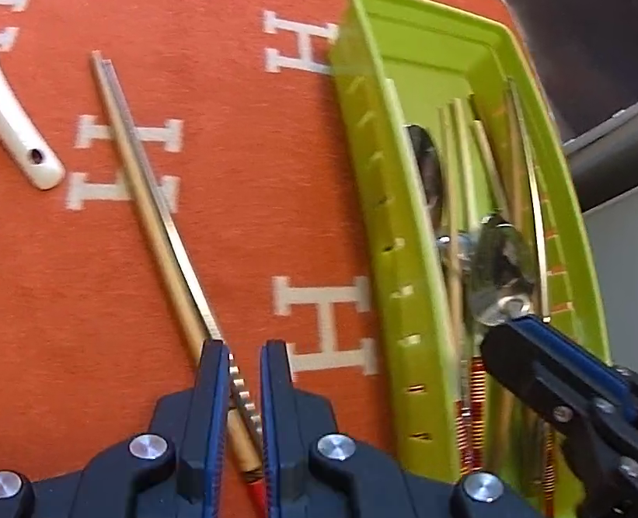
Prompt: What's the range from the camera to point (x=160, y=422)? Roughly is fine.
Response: about 3 in

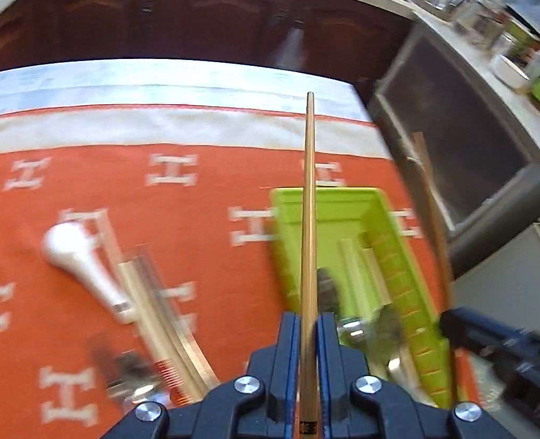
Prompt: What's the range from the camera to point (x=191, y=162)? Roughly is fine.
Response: about 13 in

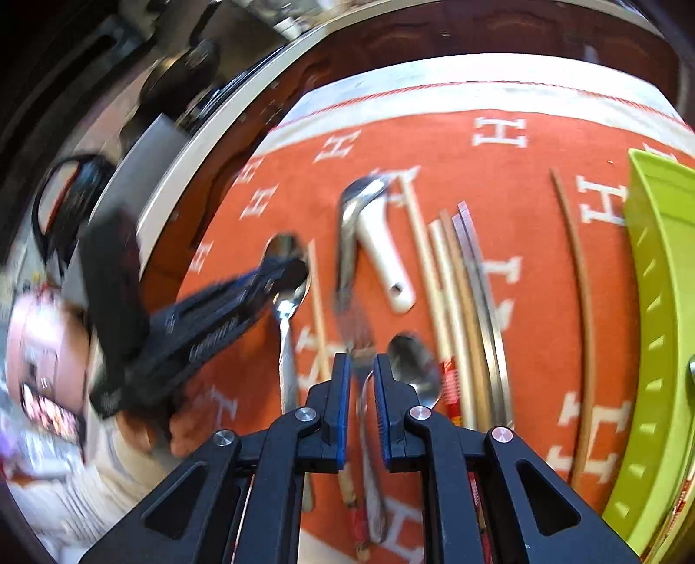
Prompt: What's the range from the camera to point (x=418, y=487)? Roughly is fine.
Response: about 5 in

